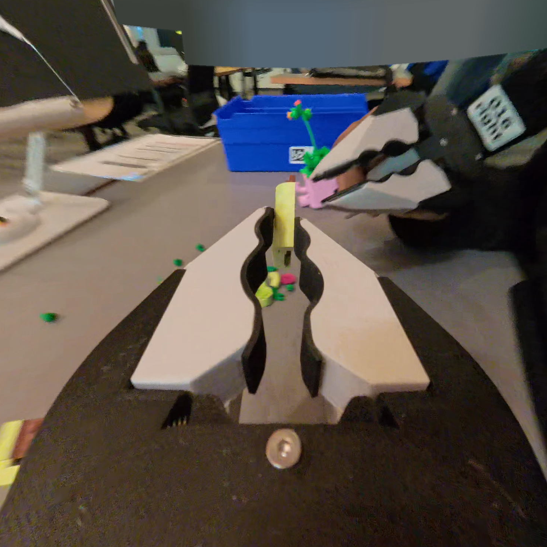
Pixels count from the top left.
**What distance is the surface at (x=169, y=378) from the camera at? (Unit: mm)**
69 millimetres

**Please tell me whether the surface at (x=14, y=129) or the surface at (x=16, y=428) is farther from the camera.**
the surface at (x=14, y=129)

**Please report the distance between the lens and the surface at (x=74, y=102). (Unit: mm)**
334 millimetres

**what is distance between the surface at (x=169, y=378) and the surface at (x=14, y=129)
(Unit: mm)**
370 millimetres

